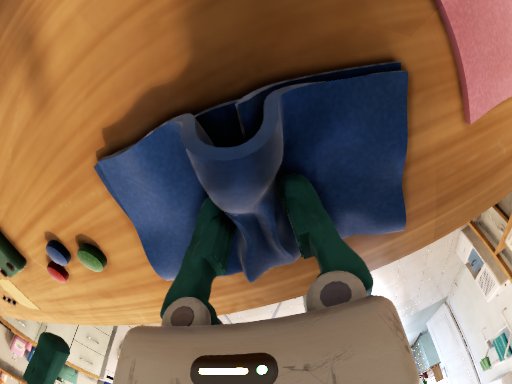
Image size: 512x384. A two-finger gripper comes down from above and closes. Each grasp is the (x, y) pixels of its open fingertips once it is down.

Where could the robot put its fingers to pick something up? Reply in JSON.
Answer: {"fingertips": [[92, 272], [98, 234]]}

